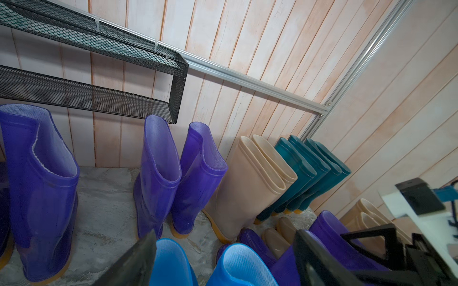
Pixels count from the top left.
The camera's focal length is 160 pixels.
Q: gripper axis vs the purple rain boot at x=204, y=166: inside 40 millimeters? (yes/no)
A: No.
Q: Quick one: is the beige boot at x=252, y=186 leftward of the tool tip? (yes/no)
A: No.
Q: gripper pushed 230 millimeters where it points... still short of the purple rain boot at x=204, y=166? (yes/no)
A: No.
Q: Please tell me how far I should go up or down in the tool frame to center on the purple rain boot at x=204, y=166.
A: Down: 72 millimeters.
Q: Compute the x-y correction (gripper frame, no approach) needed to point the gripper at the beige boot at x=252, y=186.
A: Right: 61 millimeters; down: 150 millimeters.
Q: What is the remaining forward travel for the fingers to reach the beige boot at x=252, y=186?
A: 221 millimeters.
